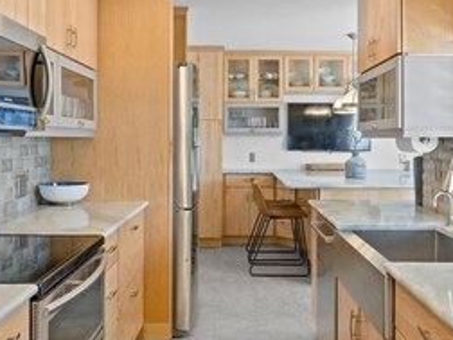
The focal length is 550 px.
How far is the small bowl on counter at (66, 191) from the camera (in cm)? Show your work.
Endpoints: (37, 193), (88, 193)
Real size ≈ 30.3 cm
Size in pixels = 88 − 37 = 51 px
Distance from the camera = focal length × real size ÷ size in pixels = 550 × 30.3 ÷ 51 = 326.8 cm
